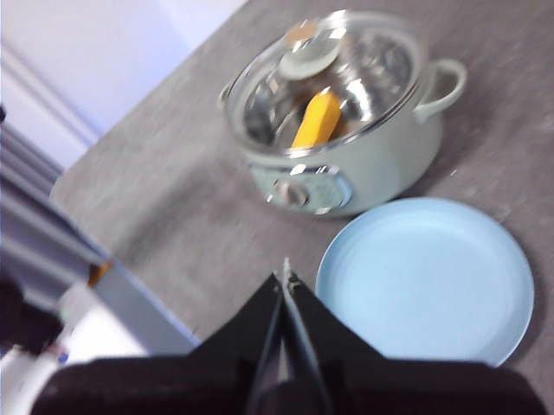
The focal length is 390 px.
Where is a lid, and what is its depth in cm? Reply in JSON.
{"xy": [366, 56], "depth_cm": 49.6}
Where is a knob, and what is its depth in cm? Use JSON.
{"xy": [293, 194], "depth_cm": 43.0}
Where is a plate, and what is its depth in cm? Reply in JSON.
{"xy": [424, 276], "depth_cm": 40.3}
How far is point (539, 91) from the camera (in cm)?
48.7
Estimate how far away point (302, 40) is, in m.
0.410
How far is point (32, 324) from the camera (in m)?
0.506
